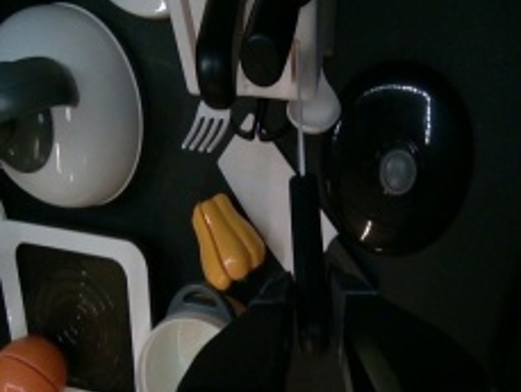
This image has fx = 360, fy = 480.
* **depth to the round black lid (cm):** 25.2
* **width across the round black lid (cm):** 10.8
